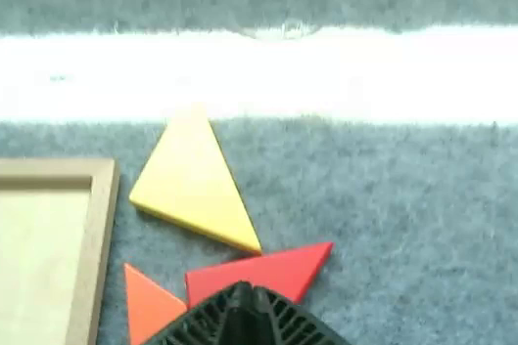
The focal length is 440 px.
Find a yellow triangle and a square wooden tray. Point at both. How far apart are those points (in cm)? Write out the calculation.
Yellow triangle: at (185, 187), depth ≈ 20.2 cm
Square wooden tray: at (35, 216), depth ≈ 20.1 cm
Difference across the image ≈ 6.9 cm
Depth difference = 20.2 − 20.1 = 0.1 cm
Total distance = √(difference across the image² + depth difference²) = √(6.9² + 0.1²) = 6.9 cm
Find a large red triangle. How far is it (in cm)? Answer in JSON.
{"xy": [287, 272], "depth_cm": 18.9}
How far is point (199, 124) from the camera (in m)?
0.22
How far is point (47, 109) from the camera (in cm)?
22.5
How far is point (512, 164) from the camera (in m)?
0.22
